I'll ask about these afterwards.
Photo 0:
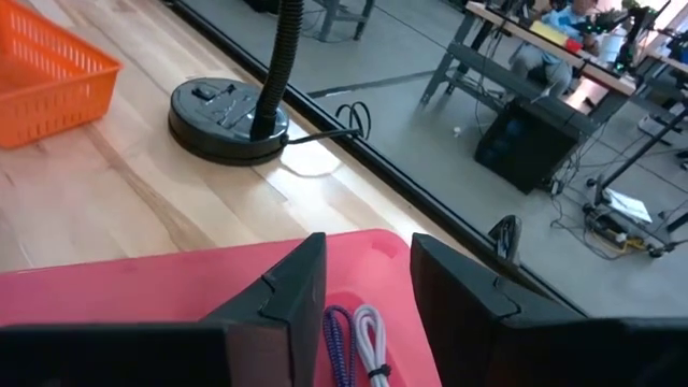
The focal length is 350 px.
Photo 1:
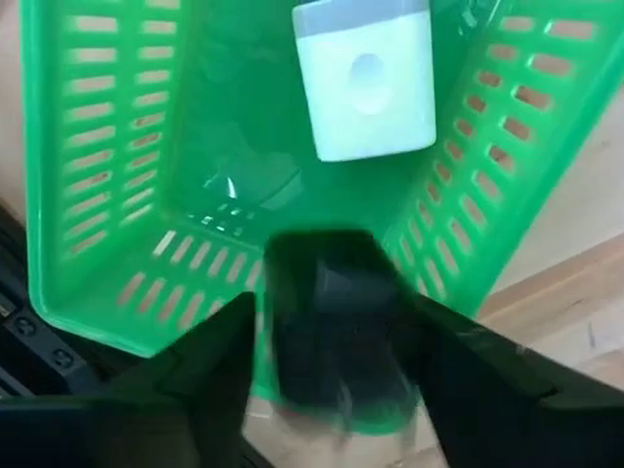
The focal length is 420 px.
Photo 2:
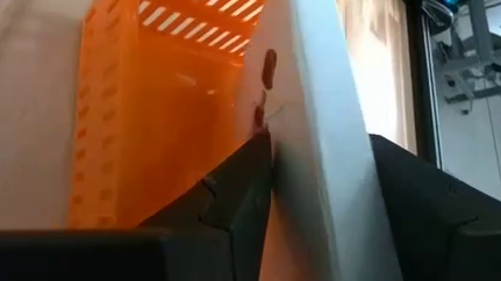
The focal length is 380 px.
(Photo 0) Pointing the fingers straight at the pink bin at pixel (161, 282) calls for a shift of 11.1cm to the left and 6.0cm down.
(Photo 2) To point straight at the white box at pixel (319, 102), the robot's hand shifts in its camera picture up.
